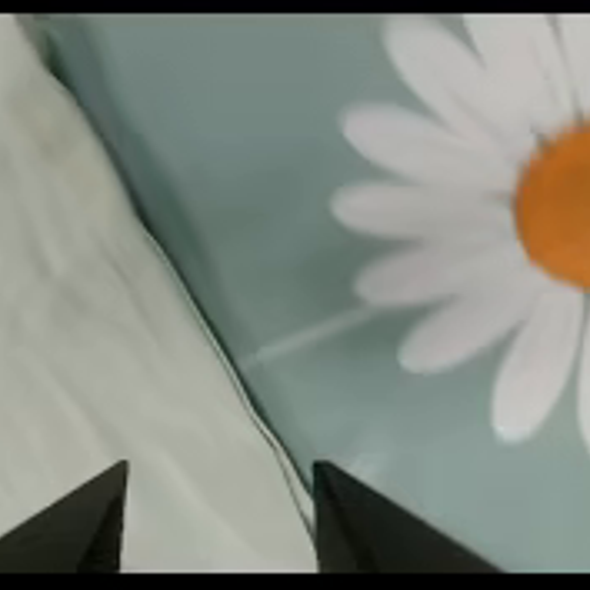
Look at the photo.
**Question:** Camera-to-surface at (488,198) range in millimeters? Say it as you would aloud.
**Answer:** One hundred eighty-five millimetres.

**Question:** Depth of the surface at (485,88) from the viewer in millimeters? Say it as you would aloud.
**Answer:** One hundred seventy-eight millimetres.

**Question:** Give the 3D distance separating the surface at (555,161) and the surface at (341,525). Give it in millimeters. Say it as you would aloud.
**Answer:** Ninety-two millimetres.

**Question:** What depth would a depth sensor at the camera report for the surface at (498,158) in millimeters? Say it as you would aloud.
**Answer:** One hundred eighty-one millimetres.

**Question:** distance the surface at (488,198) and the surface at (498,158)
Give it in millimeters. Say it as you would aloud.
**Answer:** Nine millimetres.

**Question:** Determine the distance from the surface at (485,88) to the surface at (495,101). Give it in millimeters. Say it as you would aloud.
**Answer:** Four millimetres.

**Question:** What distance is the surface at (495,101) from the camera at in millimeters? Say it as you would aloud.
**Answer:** One hundred seventy-eight millimetres.

